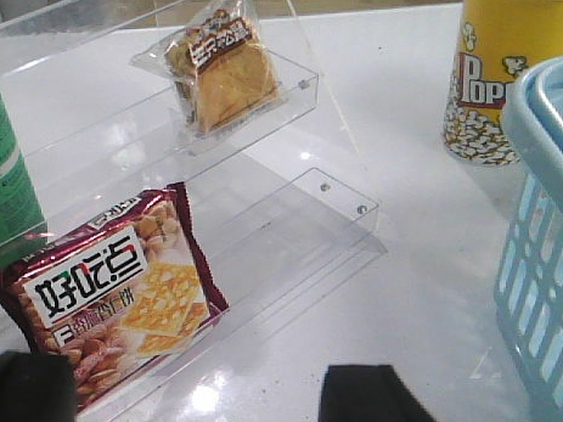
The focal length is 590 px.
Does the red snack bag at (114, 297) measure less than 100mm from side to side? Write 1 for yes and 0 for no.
0
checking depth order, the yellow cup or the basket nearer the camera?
the basket
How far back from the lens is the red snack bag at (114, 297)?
395mm
